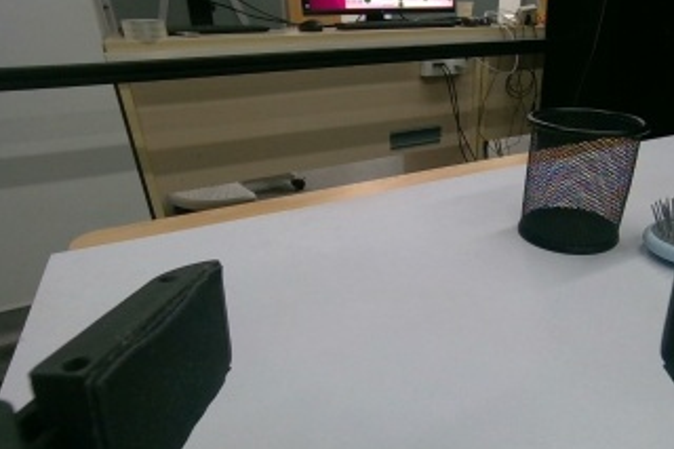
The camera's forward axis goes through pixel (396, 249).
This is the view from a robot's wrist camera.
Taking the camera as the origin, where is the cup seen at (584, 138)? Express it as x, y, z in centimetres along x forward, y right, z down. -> (32.1, 13.2, -7.8)
